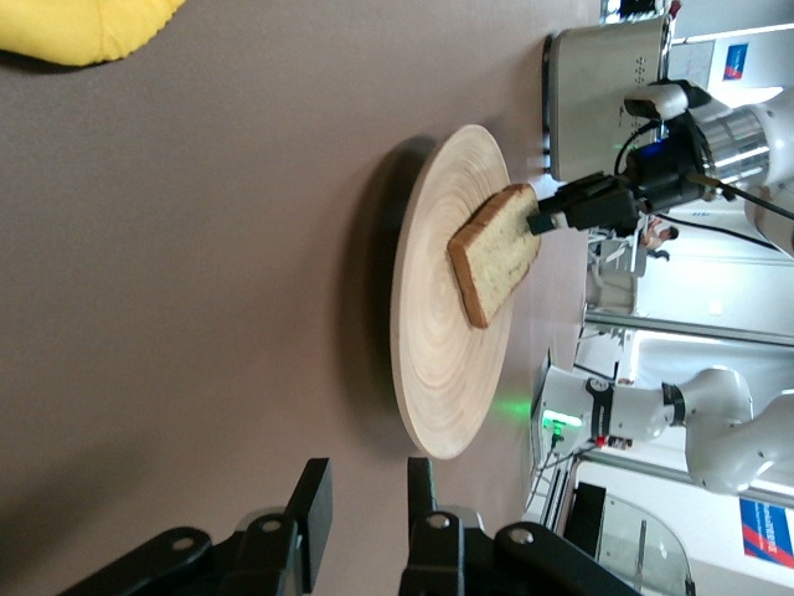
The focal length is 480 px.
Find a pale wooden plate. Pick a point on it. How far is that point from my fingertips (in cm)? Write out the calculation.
Where the fingertips would meet: at (370, 485), depth ≈ 16.4 cm
Pale wooden plate: at (448, 360), depth ≈ 49.3 cm
Ahead = object depth − fingertip depth = 49.3 − 16.4 = 32.9 cm
Right of the fingertips ≈ 5.9 cm
Down from the fingertips ≈ -0.4 cm
Total distance = √(ahead² + right² + down²) = √(32.9² + 5.9² + (-0.4)²) = 33.4 cm
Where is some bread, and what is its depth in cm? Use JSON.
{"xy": [491, 251], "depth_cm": 48.9}
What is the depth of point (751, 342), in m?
1.439
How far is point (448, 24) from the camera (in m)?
0.448
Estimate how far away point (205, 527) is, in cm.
24.7
